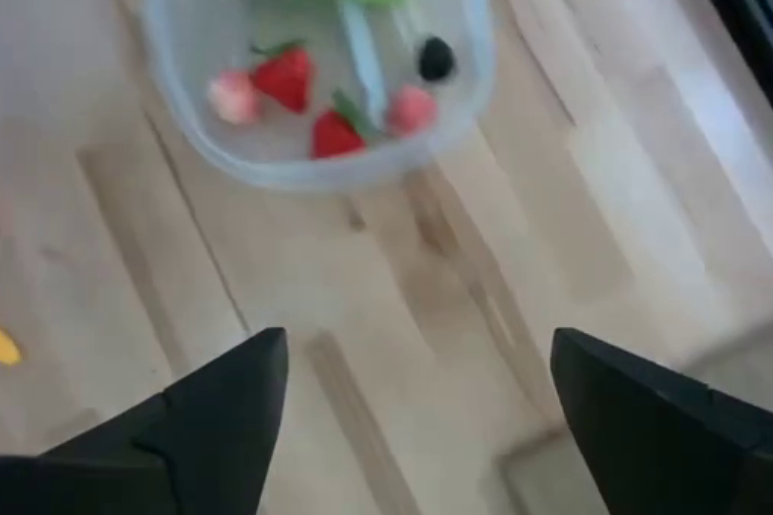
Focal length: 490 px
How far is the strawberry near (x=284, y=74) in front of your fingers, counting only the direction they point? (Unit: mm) 188 millimeters
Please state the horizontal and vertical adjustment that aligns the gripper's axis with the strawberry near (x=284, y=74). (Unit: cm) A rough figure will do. 7 centimeters left / 6 centimeters up
